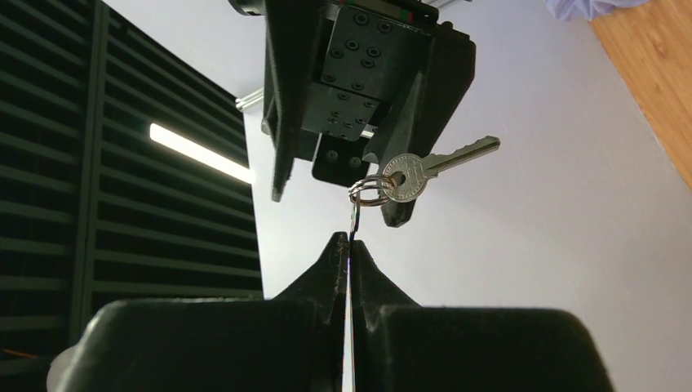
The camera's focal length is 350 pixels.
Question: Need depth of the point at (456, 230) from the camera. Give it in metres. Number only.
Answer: 0.763

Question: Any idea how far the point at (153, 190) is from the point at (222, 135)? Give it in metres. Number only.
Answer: 0.823

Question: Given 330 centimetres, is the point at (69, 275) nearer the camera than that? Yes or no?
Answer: yes

